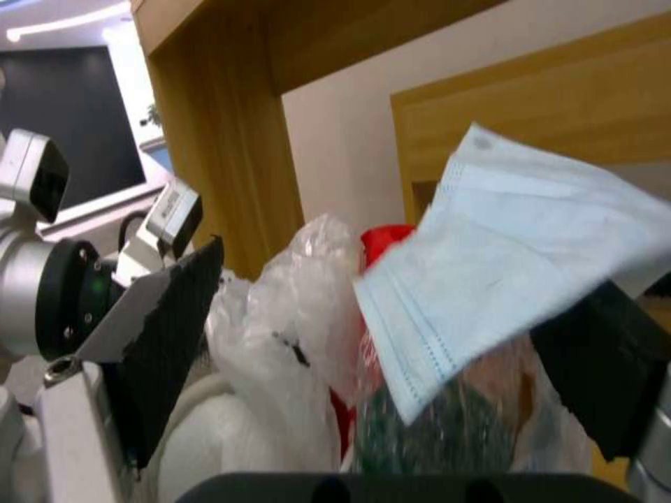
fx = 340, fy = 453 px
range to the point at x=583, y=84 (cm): 34.1
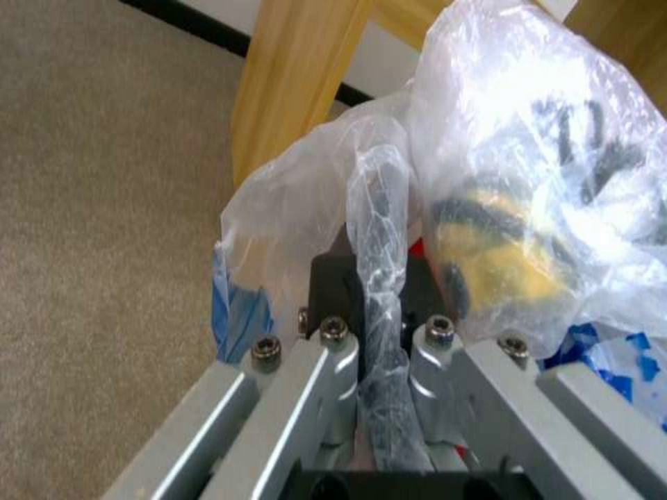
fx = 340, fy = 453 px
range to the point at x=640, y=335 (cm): 12.7
